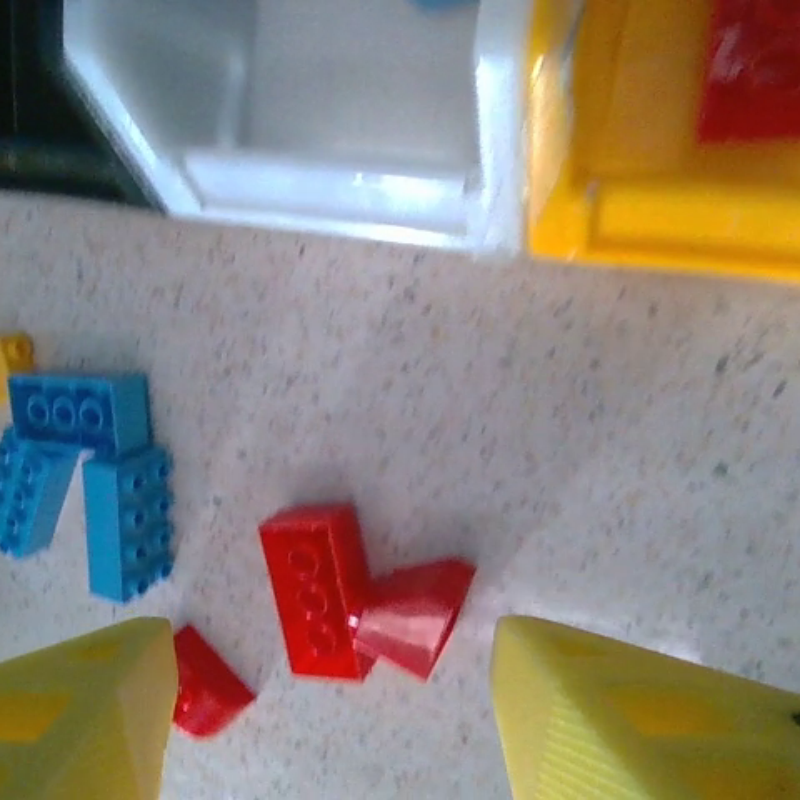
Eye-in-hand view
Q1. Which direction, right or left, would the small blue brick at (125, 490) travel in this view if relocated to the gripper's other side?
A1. Right

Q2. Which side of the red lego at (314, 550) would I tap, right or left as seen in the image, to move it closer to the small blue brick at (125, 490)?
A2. Right

